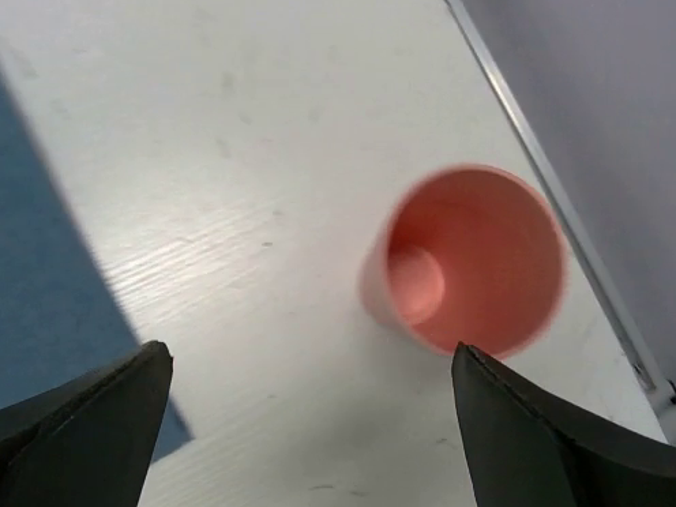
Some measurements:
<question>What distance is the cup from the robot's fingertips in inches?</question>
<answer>8.2</answer>
